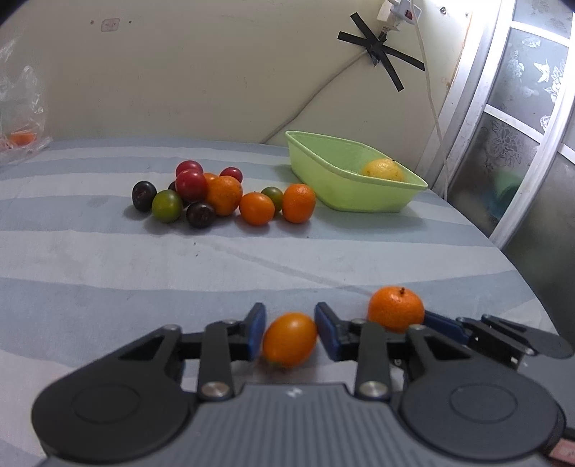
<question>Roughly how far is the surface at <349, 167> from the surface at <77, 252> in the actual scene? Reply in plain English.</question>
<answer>The distance of the surface at <349, 167> from the surface at <77, 252> is about 41.2 cm.</answer>
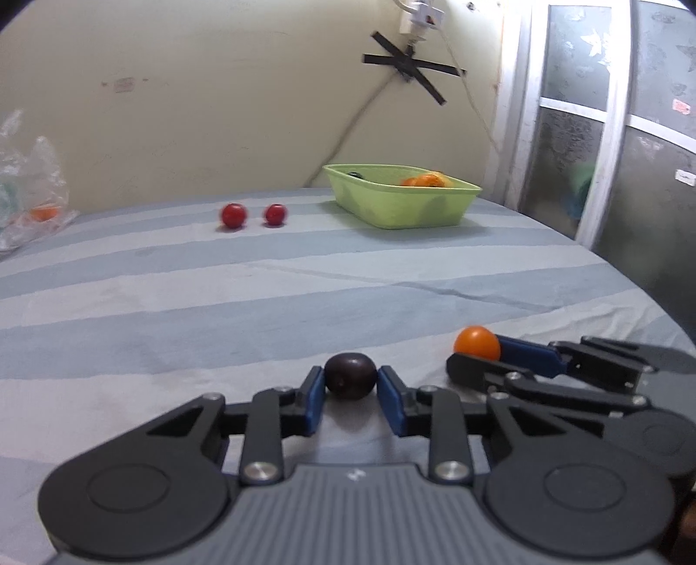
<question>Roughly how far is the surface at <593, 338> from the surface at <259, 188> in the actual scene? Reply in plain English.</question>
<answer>The distance of the surface at <593, 338> from the surface at <259, 188> is about 53.0 cm.</answer>
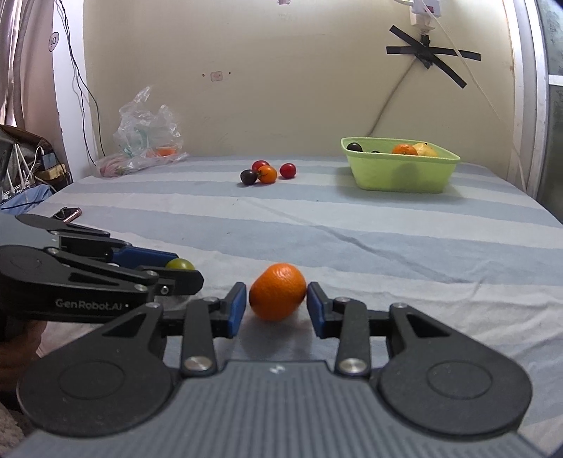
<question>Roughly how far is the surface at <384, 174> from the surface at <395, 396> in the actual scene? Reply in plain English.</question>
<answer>The distance of the surface at <384, 174> from the surface at <395, 396> is about 31.0 cm.</answer>
